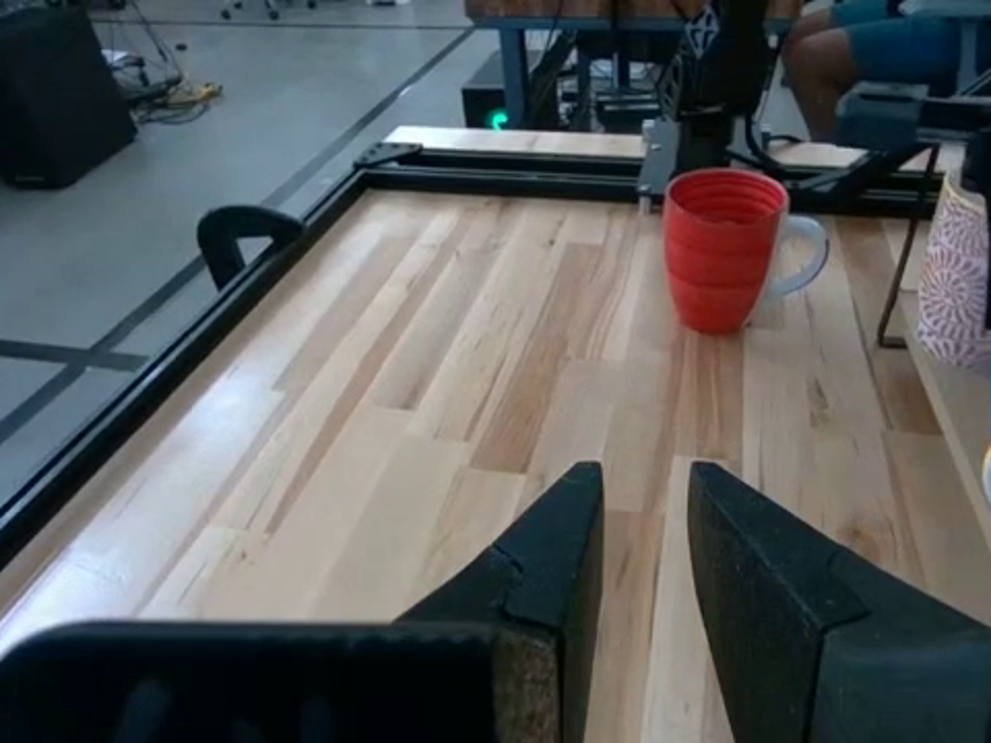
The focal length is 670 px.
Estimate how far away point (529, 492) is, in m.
0.408
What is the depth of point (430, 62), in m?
4.076
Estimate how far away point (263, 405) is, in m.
0.472
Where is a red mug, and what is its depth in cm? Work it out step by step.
Position in the image: (715, 244)
Opposite edges: (739, 170), (753, 310)
Size in pixels = √((753 − 739)² + (310 − 170)²) = 141 px
True size ≈ 10.1 cm
Distance = focal length × true size ÷ size in pixels = 670 × 10.1 ÷ 141 = 48.0 cm
